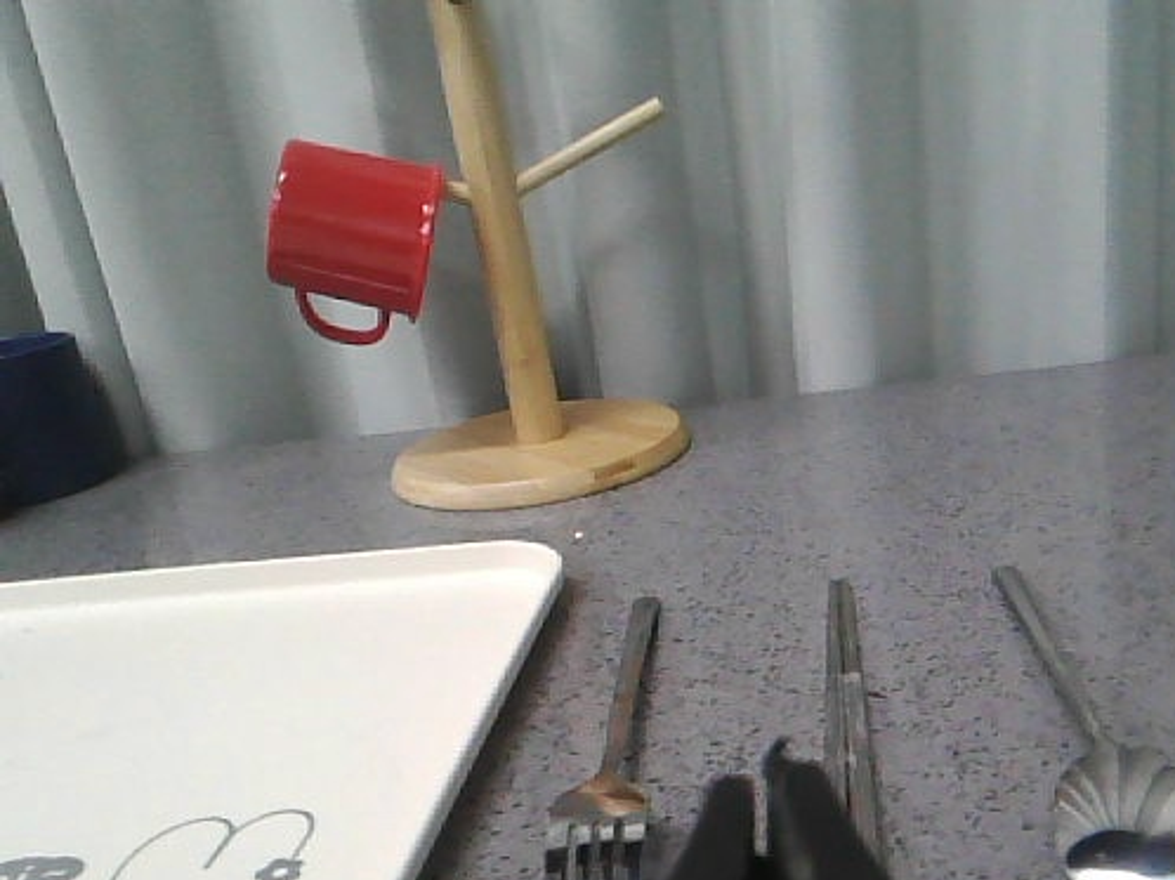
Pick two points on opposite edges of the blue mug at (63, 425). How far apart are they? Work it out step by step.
Actual size ≈ 8.6 cm
Edge pixels: (63, 333), (63, 494)
Apparent size = 494 - 333 = 161 px
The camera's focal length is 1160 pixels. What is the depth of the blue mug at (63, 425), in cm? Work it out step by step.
Distance from the camera = focal length · actual size / apparent size = 1160 · 8.6 / 161 = 62.0 cm
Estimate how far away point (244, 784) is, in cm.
33.1
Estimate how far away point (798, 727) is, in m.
0.33
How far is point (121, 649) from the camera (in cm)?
42.9
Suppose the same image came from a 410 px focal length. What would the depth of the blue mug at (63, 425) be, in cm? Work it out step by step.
Distance from the camera = focal length · actual size / apparent size = 410 · 8.6 / 161 = 21.9 cm
